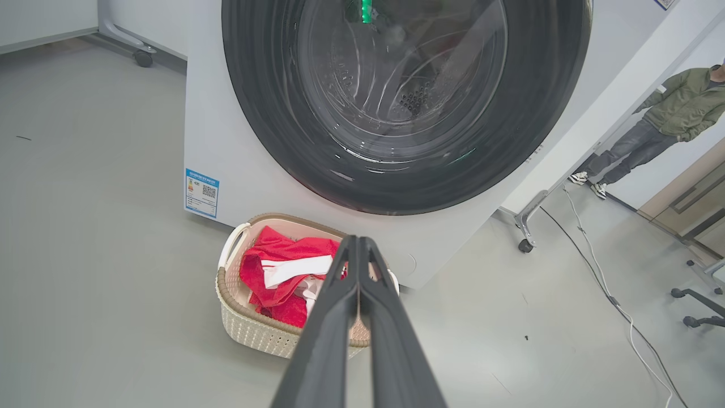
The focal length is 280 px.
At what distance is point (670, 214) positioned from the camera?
107.35 inches

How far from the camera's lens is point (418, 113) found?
1.455ft

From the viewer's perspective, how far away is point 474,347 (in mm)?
640

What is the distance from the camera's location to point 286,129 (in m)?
0.41

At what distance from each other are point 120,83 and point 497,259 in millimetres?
1371

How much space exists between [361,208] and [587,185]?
312.6 cm

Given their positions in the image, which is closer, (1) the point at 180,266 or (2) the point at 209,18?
(2) the point at 209,18

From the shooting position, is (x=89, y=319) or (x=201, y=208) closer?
(x=89, y=319)

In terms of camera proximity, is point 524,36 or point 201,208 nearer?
point 524,36

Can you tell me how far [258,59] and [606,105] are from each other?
105.9 centimetres

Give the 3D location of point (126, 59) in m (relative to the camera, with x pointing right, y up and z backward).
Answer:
(-0.862, 0.520, -0.973)

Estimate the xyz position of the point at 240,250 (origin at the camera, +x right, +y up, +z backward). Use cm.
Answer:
(-19.7, -8.0, -45.0)

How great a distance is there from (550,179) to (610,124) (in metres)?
0.26

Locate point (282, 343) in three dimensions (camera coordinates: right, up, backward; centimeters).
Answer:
(-11.1, -19.7, -38.6)

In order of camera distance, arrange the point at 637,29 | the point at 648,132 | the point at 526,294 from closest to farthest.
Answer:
1. the point at 637,29
2. the point at 526,294
3. the point at 648,132

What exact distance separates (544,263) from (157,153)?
135.9 cm

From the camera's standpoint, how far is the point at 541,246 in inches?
47.50

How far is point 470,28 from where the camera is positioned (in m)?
0.36

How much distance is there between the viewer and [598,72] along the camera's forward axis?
0.35m

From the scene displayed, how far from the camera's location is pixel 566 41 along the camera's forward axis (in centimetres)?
31.2

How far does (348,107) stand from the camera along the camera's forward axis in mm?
452

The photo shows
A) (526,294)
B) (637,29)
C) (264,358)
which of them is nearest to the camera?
(637,29)

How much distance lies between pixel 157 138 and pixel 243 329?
0.63 m
